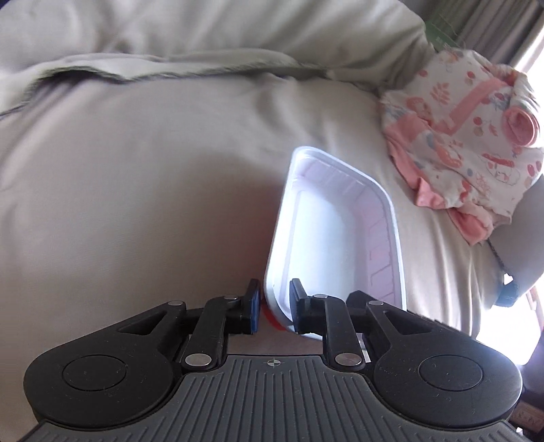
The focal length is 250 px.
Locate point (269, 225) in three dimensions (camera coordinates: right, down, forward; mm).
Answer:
(-3, 1, 230)

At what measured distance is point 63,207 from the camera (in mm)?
167

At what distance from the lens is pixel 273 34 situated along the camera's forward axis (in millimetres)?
388

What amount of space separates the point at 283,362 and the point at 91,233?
18.8 cm

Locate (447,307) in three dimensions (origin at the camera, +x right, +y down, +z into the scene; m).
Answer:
(0.232, 0.111, 0.267)

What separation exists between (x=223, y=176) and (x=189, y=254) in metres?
0.09

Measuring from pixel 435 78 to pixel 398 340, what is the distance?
590mm

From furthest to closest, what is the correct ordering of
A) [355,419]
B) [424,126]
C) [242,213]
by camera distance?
[424,126]
[242,213]
[355,419]

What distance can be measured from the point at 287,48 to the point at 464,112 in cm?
39.5

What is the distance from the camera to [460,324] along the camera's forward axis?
266 millimetres

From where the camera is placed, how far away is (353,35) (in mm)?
431

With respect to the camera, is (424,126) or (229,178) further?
(424,126)

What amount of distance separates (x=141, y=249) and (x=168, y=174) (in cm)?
7.8

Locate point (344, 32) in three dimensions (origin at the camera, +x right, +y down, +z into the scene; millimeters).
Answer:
(154, -414, 419)

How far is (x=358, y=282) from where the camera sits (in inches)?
8.00

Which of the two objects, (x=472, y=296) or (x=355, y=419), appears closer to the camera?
(x=355, y=419)

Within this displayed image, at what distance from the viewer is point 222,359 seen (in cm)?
6.3

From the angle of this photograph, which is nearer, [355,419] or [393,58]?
[355,419]

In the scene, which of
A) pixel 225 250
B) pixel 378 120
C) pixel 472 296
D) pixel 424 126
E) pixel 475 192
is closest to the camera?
pixel 225 250

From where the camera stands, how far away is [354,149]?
1.132ft

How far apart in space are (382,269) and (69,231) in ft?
0.86

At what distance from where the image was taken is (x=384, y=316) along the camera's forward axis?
81 millimetres

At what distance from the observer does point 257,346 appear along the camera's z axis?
17.4 centimetres
